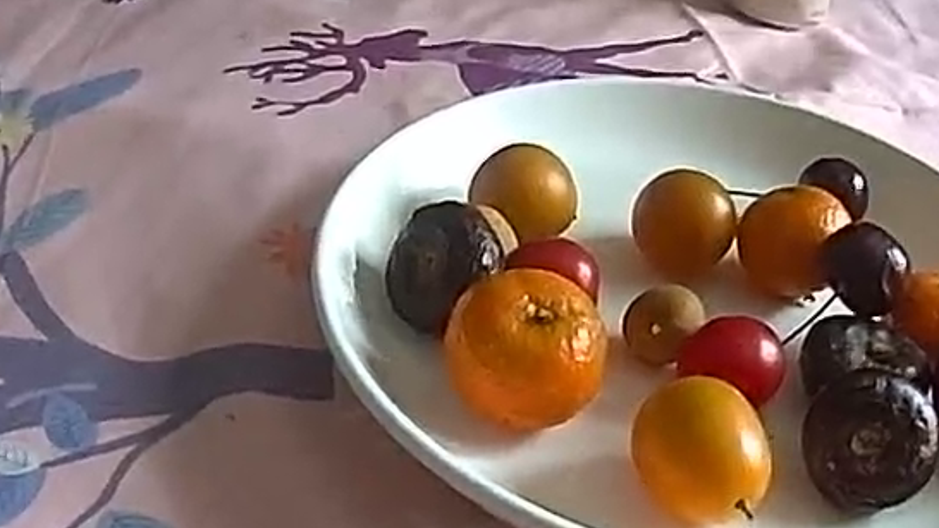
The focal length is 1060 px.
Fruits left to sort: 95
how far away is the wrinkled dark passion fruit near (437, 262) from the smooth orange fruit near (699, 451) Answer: About 0.101 m.
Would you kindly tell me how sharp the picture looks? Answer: Slightly soft and a little grainy.
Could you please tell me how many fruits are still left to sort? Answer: 95 fruits
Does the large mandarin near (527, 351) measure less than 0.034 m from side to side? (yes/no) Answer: No.
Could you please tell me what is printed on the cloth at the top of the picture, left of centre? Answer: It is a purple figure with branching antlers.
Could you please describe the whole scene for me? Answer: A white plate holds an assortment of round fruits in orange, yellow, red, brown and dark purple. It rests on a pinkish cloth printed with branches, blue leaves and a purple antlered figure. Part of a pale object is visible at the top edge.
